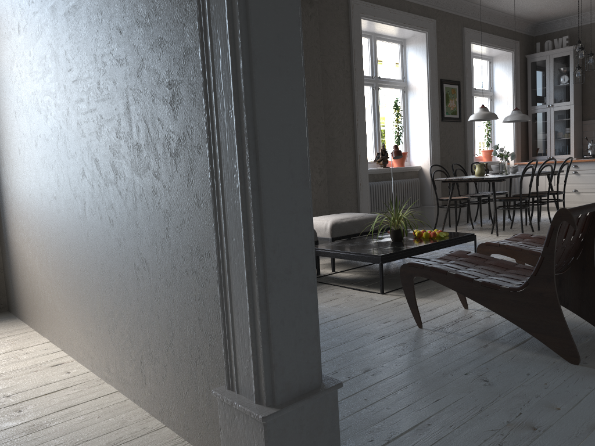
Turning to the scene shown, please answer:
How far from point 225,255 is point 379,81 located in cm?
620

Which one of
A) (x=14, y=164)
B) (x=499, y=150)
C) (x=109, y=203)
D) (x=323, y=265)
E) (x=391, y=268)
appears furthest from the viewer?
(x=499, y=150)

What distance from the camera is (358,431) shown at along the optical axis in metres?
1.85

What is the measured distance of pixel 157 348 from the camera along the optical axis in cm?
196

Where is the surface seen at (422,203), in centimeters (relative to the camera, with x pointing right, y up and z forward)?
(152, 29, 766)

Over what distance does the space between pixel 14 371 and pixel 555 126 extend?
29.1 ft

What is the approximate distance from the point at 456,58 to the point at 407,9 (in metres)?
1.29

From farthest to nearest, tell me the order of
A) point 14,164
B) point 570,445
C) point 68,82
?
point 14,164 → point 68,82 → point 570,445

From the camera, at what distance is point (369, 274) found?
4.51m

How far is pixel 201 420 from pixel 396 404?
771 mm

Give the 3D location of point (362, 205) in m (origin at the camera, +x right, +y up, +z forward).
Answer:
(0.55, 0.22, 6.50)

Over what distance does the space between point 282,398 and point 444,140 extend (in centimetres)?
679

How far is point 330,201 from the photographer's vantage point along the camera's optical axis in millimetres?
6161

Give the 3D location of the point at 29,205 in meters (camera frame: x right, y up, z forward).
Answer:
(-1.76, 0.11, 3.11)

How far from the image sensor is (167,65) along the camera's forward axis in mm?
1649

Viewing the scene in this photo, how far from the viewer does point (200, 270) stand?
164 centimetres

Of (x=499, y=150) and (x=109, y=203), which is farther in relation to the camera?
(x=499, y=150)

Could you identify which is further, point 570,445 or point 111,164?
point 111,164

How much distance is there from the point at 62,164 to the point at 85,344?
91 centimetres

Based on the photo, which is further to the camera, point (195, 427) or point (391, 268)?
point (391, 268)

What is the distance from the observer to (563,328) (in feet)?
7.75

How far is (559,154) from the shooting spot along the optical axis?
9.01m

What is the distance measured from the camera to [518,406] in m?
1.98
